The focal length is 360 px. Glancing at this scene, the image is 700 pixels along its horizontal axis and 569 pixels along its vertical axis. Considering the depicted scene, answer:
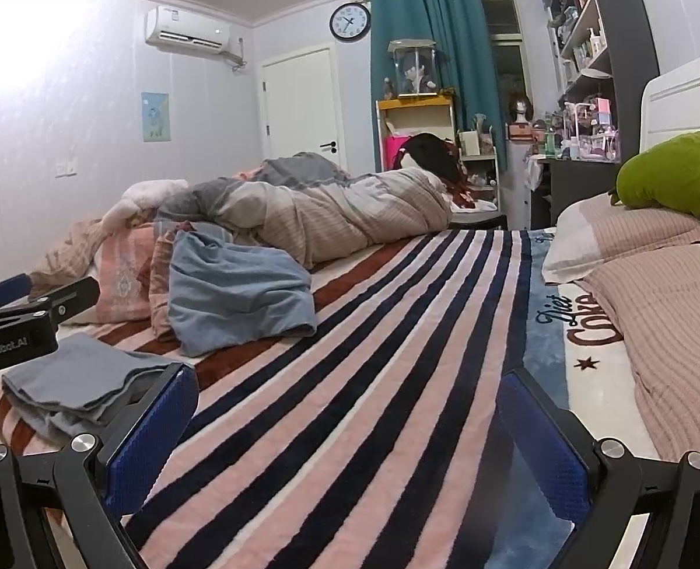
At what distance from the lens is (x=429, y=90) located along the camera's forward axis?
2530 mm

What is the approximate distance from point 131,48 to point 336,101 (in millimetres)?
1937

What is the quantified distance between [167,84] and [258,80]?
47.77 inches

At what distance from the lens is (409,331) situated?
2.038 feet

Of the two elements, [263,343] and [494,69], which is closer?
[263,343]

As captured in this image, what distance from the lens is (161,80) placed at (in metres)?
2.278

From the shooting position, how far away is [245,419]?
0.408m

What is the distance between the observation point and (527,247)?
1.039 metres

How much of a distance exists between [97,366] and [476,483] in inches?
19.98

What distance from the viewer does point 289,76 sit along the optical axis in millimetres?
3155

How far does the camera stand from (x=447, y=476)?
304 millimetres

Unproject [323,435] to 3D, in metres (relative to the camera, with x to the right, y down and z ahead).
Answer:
(-0.029, 0.170, 0.381)

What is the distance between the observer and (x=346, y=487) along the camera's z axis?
0.999 ft

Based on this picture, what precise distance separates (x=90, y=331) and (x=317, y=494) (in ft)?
2.119

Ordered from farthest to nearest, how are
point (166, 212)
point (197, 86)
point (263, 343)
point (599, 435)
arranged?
point (197, 86) > point (166, 212) > point (263, 343) > point (599, 435)

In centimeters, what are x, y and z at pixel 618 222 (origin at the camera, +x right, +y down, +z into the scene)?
(63.5, -13.6, 66.8)

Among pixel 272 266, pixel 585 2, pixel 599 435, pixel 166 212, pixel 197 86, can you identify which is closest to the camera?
pixel 599 435

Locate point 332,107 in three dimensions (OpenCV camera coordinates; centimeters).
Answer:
(-16.5, -167.5, 311.5)

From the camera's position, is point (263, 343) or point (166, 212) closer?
point (263, 343)

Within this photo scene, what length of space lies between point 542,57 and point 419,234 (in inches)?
93.45

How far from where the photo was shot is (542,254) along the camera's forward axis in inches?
37.18

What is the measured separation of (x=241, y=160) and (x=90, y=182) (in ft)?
5.417

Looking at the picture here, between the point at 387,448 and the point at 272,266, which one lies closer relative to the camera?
the point at 387,448
